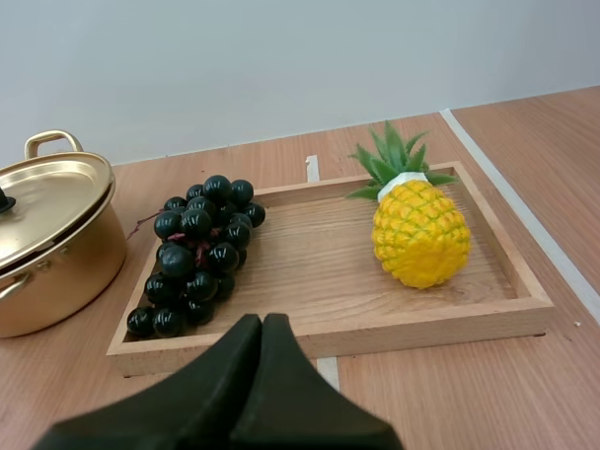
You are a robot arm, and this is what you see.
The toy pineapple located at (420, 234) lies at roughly 21.4 centimetres from the camera.
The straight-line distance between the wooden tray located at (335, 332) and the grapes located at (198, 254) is 10.4 centimetres.
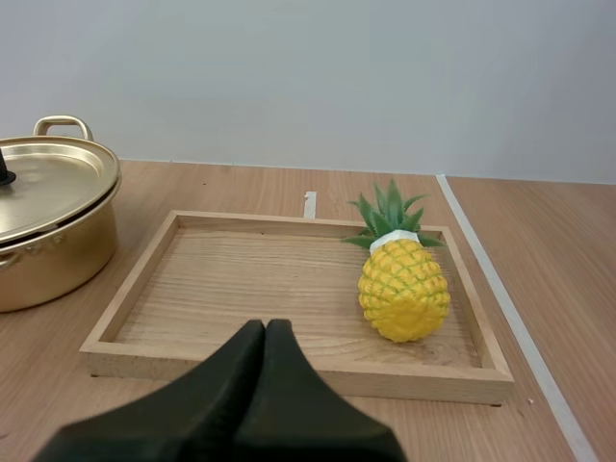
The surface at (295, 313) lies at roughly 27.5 centimetres from the camera.
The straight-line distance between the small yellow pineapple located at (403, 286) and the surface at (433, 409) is 7.8 centimetres.
